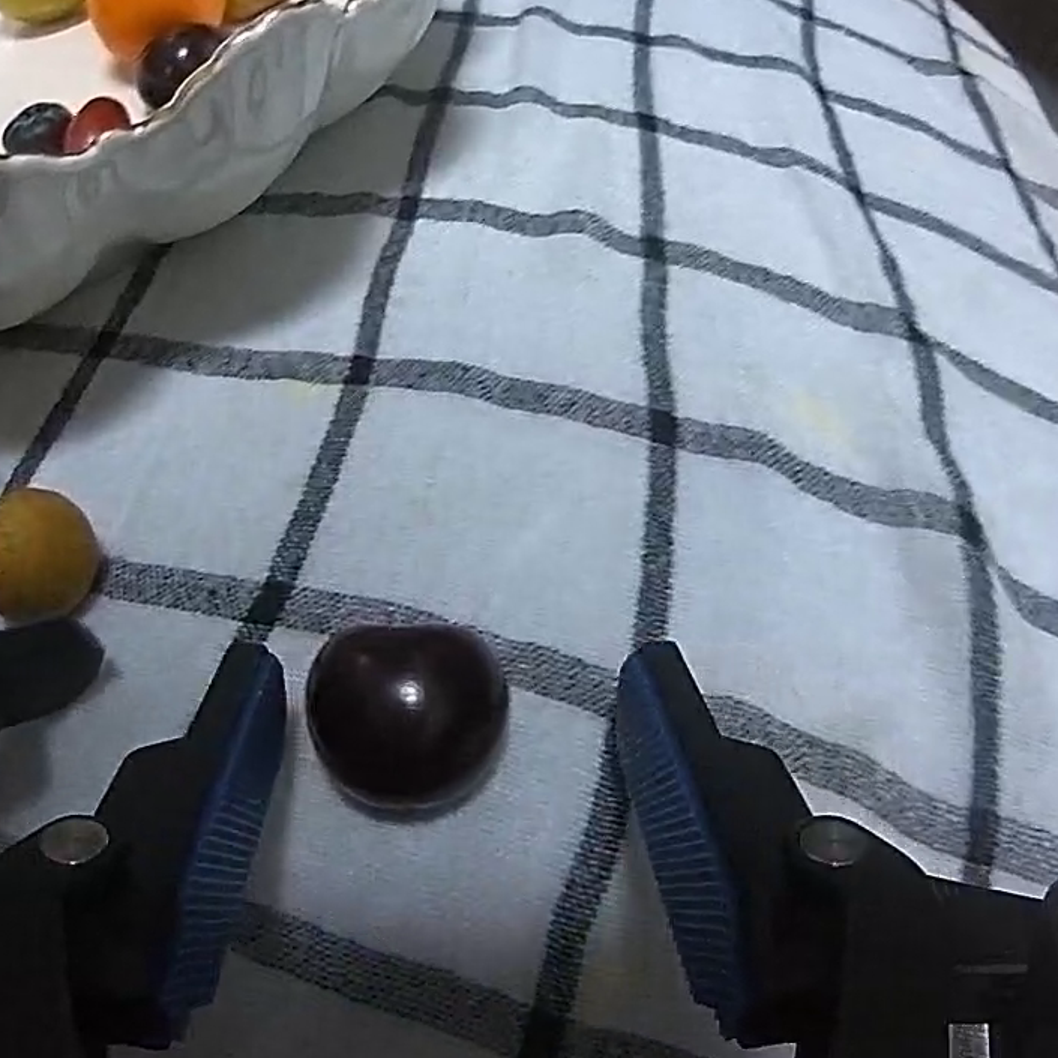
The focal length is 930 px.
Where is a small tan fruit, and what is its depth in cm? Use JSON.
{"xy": [36, 554], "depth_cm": 13.9}
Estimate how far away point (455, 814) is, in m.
0.12
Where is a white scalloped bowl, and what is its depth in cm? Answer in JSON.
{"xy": [198, 164], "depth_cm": 15.8}
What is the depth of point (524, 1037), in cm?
10.3
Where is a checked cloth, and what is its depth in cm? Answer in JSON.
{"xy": [739, 359], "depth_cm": 17.8}
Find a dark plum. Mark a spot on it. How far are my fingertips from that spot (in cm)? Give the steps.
Where the fingertips would meet: pixel (454, 670), depth: about 12.9 cm
Dark plum: pixel (408, 715), depth: about 11.6 cm
Ahead = object depth - fingertip depth = 11.6 - 12.9 = -1.3 cm
Right of the fingertips: about -0.6 cm
Down from the fingertips: about 0.3 cm
Straight-line distance = sqrt(ahead^2 + right^2 + down^2) = sqrt((-1.3)^2 + (-0.6)^2 + 0.3^2) = 1.5 cm
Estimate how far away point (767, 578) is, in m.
0.15
